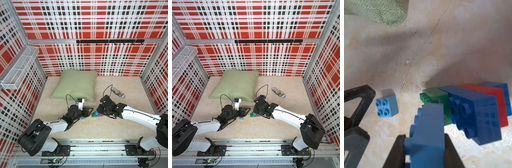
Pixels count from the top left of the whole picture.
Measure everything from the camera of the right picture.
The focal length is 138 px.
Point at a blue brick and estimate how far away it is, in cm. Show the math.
Position in the image: (428, 159)
Opposite edges: (404, 147), (444, 147)
Size in pixels = 444 - 404 = 40 px
Actual size: about 2.2 cm
Depth = focal length * actual size / size in pixels = 138 * 2.2 / 40 = 7.6 cm
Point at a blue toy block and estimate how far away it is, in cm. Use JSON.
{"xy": [475, 114], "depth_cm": 11.1}
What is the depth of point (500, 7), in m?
0.17
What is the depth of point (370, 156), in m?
0.29
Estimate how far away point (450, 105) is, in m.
0.14
